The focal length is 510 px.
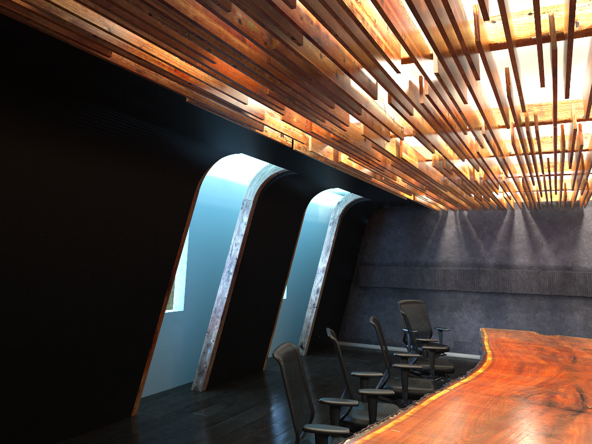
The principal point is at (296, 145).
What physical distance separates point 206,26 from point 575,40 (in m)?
3.05

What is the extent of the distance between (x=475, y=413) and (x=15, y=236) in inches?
150

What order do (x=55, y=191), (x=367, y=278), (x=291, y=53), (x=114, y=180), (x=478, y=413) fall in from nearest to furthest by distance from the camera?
(x=291, y=53) → (x=478, y=413) → (x=55, y=191) → (x=114, y=180) → (x=367, y=278)

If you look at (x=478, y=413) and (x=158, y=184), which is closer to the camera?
(x=478, y=413)

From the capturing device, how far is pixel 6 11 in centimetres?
235

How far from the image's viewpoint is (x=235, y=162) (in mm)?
9164

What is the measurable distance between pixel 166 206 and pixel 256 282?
263 centimetres

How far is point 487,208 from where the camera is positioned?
10.1 m

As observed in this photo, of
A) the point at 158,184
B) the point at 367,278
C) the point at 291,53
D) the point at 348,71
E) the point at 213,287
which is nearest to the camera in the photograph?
the point at 291,53

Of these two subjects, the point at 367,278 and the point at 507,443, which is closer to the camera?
the point at 507,443

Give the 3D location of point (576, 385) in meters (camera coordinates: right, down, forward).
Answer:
(2.44, 2.09, 4.41)

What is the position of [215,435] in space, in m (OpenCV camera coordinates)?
(-0.85, 3.06, 5.36)

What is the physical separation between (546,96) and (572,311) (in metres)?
6.10

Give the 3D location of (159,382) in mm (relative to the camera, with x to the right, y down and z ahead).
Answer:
(-1893, 3274, 7019)

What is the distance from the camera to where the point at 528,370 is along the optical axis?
16.5ft

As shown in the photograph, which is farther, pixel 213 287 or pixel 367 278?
pixel 367 278

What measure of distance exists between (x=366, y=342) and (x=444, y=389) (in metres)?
7.32

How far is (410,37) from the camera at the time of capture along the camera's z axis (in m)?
2.69

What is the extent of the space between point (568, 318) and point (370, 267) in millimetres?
3941

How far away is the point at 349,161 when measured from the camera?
232 inches

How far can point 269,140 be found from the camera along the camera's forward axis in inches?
207

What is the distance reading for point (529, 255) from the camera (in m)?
10.0

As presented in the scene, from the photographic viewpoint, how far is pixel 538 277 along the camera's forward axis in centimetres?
986
